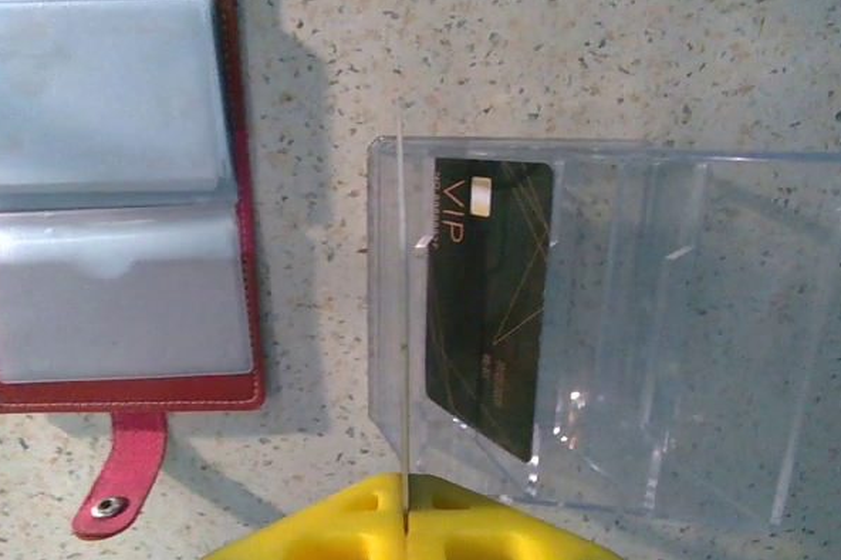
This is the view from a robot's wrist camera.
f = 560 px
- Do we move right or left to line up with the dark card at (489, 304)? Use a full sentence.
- Horizontally, the dark card at (489, 304) is offset from the gripper to the right.
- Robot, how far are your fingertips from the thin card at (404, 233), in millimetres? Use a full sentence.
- The straight-line distance between the gripper tips and the thin card at (404, 233) is 115 millimetres.
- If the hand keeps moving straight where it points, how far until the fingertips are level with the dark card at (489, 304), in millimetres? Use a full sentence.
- Along the gripper's pointing direction, the dark card at (489, 304) lies ahead of the fingertips by 76 millimetres.
